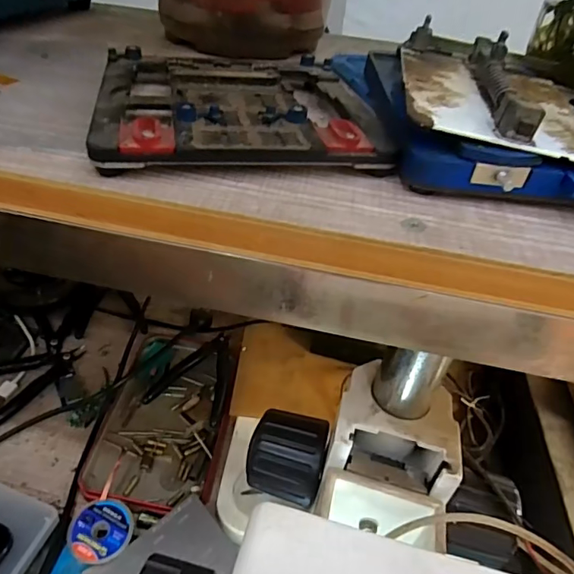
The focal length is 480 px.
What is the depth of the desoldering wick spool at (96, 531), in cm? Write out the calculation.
Endpoints: (67, 531), (133, 531)
Real span ≈ 4.9 cm
Span in the image = 133 - 67 = 66 px
Depth = focal length · real span / span in the image = 480 · 4.9 / 66 = 35.6 cm
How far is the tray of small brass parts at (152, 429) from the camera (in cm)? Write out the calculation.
Endpoints: (220, 334), (163, 514)
Real span ≈ 17.5 cm
Span in the image = √((220 - 163)² + (514 - 334)²) = 189 px
Depth = focal length · real span / span in the image = 480 · 17.5 / 189 = 44.4 cm
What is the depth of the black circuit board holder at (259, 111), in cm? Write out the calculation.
Endpoints: (85, 146), (395, 142)
Real span ≈ 14.2 cm
Span in the image = √((395 - 85)² + (146 - 142)²) = 310 px
Depth = focal length · real span / span in the image = 480 · 14.2 / 310 = 22.0 cm
